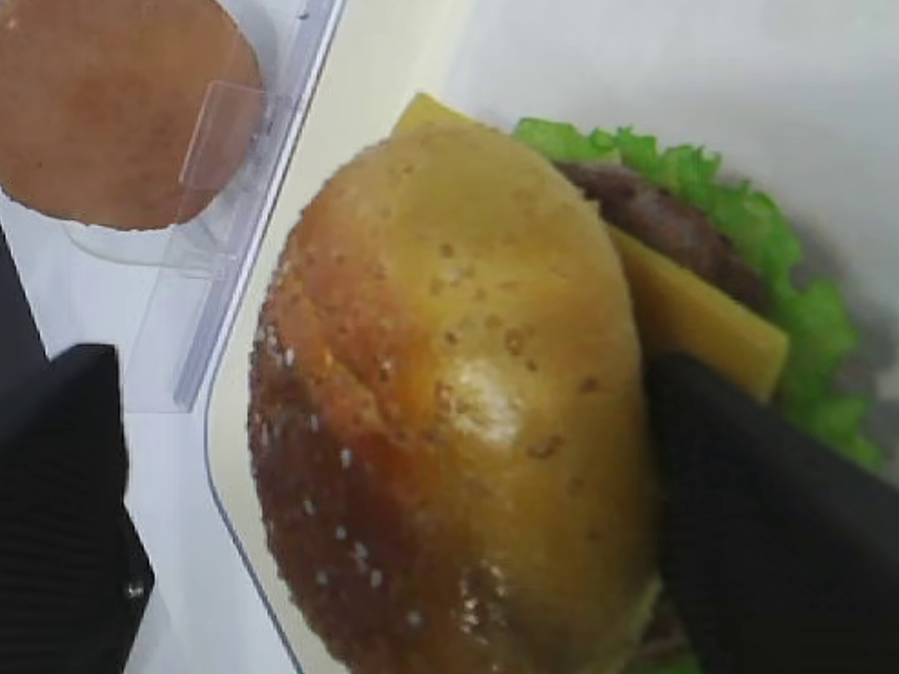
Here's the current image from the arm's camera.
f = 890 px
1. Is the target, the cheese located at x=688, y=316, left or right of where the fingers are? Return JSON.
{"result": "right"}
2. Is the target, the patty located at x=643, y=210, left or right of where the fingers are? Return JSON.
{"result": "right"}
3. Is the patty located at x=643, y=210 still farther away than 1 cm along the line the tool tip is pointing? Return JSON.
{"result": true}
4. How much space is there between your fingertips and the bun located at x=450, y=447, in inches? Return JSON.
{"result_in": 0.9}
